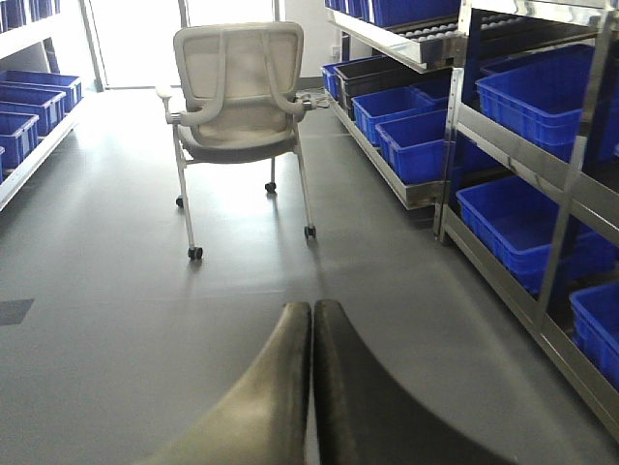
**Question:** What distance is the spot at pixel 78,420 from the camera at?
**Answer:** 1.241 m

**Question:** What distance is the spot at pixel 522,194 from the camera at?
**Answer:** 1.704 m

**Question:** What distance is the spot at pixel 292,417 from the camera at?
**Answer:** 0.069 m

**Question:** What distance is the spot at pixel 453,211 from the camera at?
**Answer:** 1.806 m

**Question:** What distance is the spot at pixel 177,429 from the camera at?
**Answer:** 1.212 m

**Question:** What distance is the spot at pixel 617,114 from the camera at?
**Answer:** 1.063 m

